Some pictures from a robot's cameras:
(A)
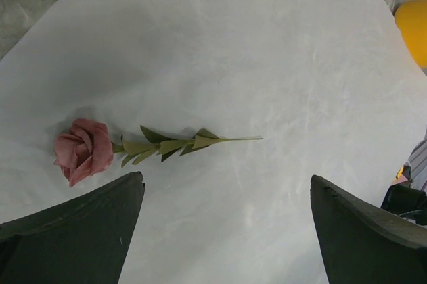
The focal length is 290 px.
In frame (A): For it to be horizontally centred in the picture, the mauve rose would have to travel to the right.
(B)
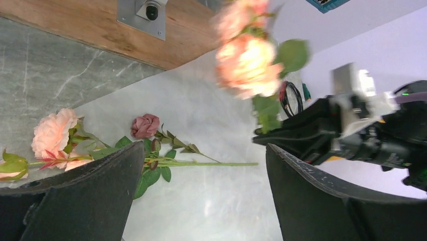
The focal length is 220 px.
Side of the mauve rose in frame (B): left.
